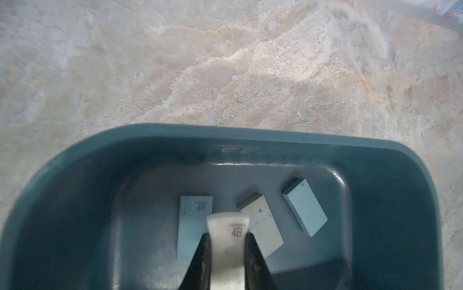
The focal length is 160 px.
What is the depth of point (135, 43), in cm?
13.0
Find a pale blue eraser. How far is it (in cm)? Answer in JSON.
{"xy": [194, 221], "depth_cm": 12.2}
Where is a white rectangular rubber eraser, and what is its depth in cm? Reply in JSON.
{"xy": [226, 223], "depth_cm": 9.0}
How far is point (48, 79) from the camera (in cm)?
11.4
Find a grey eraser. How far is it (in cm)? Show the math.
Location: (264, 228)
Opposite edges: (250, 200), (273, 251)
Apparent size = sqrt((273 - 250)^2 + (251 - 200)^2) = 56 px
Physical size ≈ 4.6 cm
Depth = focal length * physical size / apparent size = 160 * 4.6 / 56 = 13.1 cm
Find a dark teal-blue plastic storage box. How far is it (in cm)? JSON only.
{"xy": [225, 133], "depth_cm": 7.7}
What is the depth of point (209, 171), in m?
0.14
